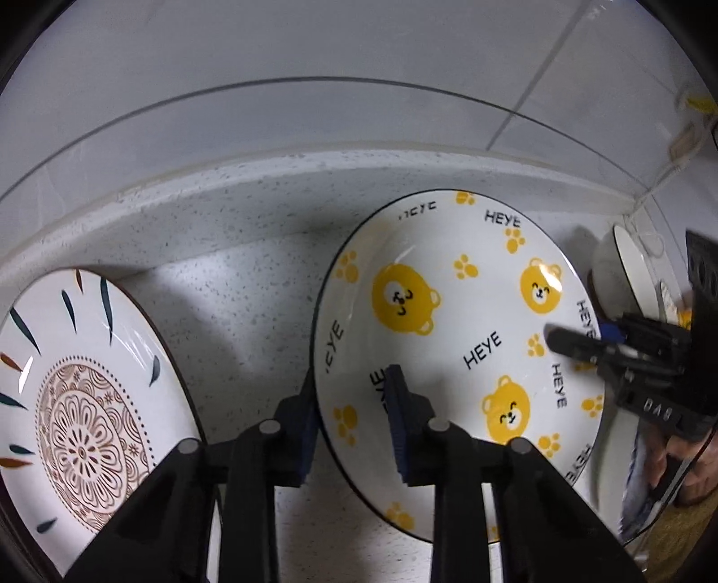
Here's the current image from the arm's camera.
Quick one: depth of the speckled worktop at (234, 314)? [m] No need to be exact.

Depth: 0.13 meters.

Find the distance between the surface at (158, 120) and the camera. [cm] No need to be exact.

I'd estimate 6 centimeters.

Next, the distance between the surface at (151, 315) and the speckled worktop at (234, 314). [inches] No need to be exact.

Just about 2 inches.

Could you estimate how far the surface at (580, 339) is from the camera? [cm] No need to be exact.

Estimated at 13 centimeters.

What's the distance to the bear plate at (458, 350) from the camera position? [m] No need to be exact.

0.14 meters from the camera.

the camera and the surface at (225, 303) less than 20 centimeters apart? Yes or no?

yes

